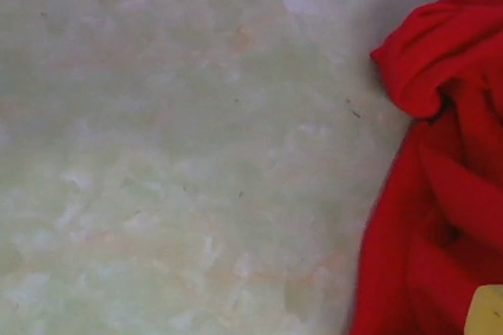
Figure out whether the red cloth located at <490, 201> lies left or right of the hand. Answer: right
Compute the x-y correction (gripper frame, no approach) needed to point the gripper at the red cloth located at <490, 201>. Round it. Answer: right by 13cm, then down by 8cm
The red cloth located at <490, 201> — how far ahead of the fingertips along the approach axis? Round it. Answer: 12cm
